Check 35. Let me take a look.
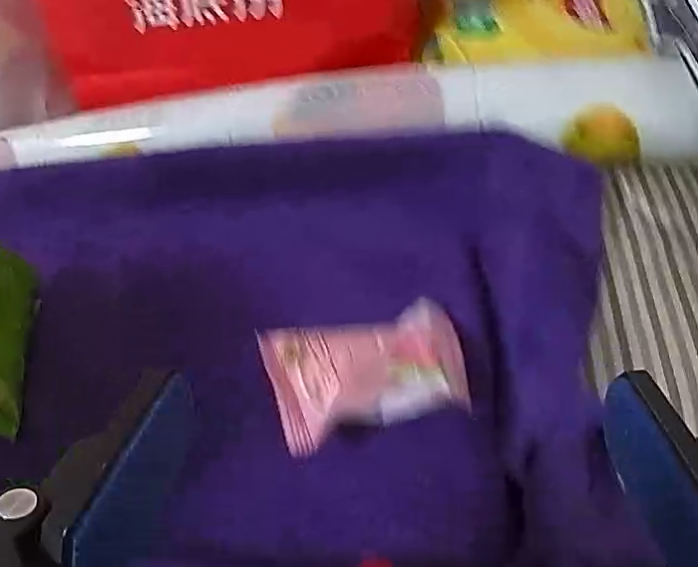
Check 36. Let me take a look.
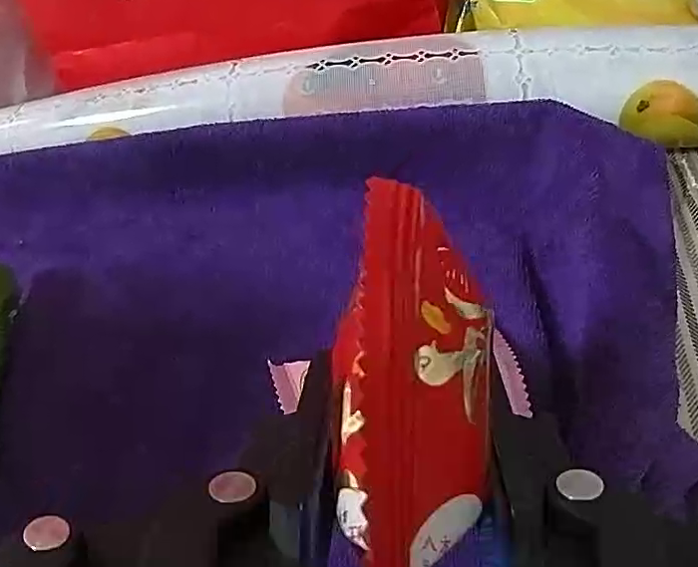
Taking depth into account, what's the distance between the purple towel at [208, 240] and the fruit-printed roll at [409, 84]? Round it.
approximately 10 centimeters
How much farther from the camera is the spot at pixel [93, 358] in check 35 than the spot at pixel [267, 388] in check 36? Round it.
6 centimeters
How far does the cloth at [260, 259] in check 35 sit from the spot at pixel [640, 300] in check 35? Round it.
approximately 17 centimeters
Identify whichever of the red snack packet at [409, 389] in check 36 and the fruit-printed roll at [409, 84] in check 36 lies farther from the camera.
the fruit-printed roll
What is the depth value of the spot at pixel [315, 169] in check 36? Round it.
approximately 24 centimeters
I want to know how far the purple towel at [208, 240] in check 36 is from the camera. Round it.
approximately 24 centimeters
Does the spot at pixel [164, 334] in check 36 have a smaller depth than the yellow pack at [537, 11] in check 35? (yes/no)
yes
